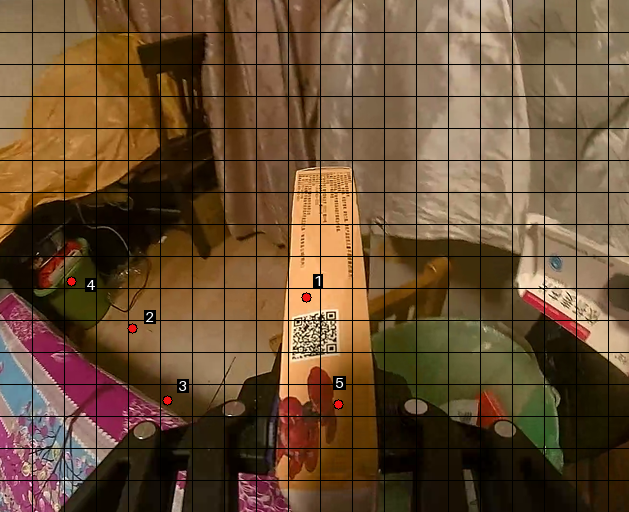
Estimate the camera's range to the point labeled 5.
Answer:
approximately 0.068 m
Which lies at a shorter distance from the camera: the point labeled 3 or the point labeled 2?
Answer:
the point labeled 3
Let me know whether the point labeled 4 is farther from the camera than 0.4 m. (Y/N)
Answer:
Y
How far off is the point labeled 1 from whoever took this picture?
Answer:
approximately 0.091 m
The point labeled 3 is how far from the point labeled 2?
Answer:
approximately 0.388 m
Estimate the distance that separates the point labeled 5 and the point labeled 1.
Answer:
approximately 0.035 m
